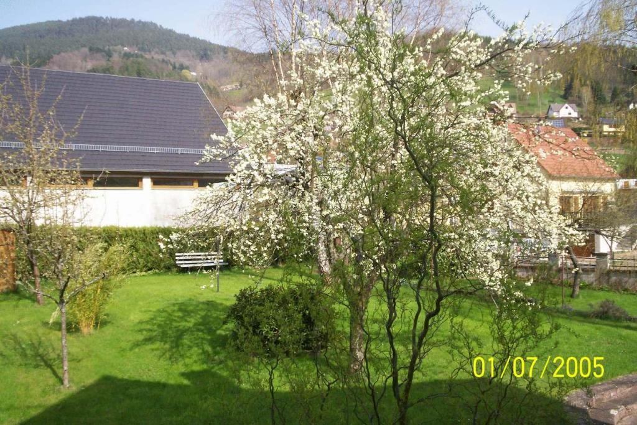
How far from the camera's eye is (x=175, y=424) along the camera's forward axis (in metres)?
5.89

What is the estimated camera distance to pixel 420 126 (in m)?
3.46

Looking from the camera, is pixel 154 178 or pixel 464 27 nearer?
pixel 464 27

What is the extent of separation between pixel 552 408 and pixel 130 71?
146 feet

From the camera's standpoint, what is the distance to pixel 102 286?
8.82m

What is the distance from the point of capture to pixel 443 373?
24.2 ft

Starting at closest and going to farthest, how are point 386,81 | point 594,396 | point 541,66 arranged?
1. point 386,81
2. point 594,396
3. point 541,66

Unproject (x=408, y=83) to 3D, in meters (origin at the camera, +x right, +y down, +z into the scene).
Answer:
(0.59, -0.85, 3.38)

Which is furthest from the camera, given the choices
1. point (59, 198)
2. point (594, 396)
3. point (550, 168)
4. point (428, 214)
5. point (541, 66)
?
point (550, 168)

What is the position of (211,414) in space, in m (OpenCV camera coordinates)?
(-1.28, 2.40, 6.11)

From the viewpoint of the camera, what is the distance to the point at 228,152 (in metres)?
8.93

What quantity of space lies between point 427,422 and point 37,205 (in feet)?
25.6

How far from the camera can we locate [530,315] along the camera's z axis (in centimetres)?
341

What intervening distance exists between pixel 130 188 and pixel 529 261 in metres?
14.7

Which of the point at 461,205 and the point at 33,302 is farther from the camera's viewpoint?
the point at 33,302

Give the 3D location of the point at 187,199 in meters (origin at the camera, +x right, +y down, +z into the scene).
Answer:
(-4.78, -0.48, 18.75)

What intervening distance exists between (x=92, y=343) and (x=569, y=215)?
40.2 feet

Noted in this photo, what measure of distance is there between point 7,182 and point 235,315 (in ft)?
17.1

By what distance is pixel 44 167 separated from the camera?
9.71 meters

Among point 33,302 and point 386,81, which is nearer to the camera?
point 386,81

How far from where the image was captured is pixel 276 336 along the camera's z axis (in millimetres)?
4617

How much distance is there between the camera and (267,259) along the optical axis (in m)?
7.44

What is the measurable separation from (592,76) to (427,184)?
5.53 metres
